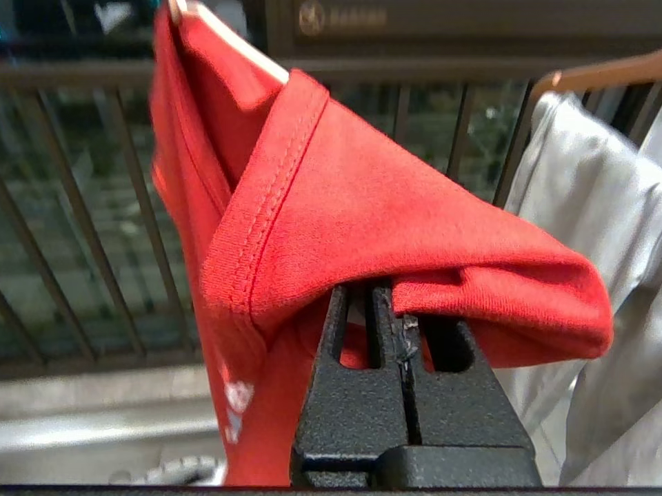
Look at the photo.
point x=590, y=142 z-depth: 452 millimetres.
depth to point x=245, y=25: 750 millimetres.
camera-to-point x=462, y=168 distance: 975 millimetres.
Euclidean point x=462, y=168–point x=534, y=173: 454 millimetres.
